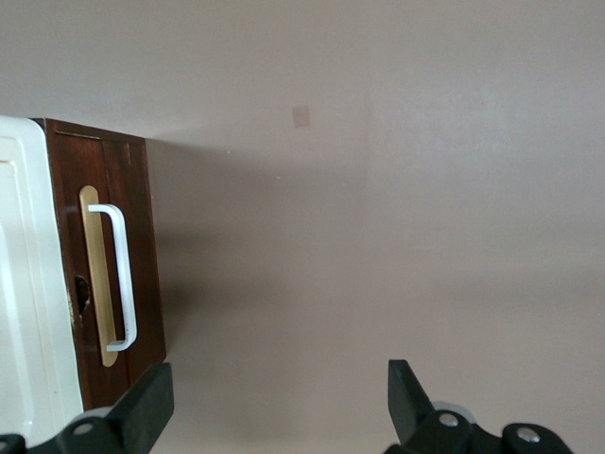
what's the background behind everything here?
a plain, pale wall

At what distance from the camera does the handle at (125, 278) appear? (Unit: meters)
It's about 0.408 meters away.

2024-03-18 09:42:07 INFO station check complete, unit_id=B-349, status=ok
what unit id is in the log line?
B-349

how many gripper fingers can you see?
there are two gripper fingers.

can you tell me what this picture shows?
a robot gripper's two black fingers reach in from the bottom, near a dark wooden piece with a handle and a white panel, against a plain pale wall.

